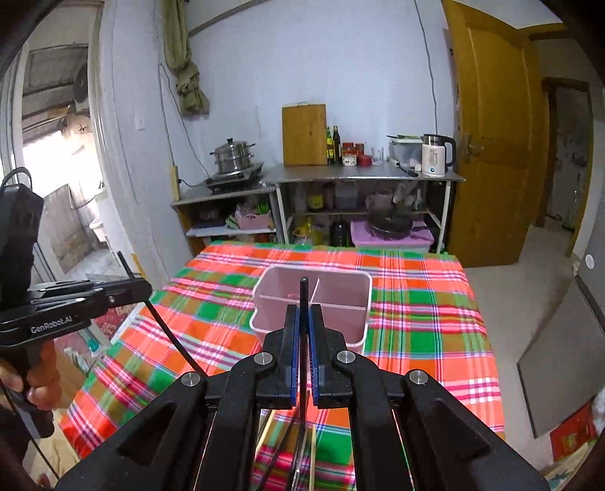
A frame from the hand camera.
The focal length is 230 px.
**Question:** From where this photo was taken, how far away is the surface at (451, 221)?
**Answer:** 132.9 centimeters

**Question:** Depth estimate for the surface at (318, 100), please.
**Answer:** 137.2 centimeters

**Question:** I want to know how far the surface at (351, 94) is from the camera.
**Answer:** 131.3 centimeters

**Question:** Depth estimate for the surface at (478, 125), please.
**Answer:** 94.1 centimeters

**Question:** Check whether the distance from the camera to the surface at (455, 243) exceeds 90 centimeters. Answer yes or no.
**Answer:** Yes

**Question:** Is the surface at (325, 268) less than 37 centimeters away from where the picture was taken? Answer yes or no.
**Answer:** No

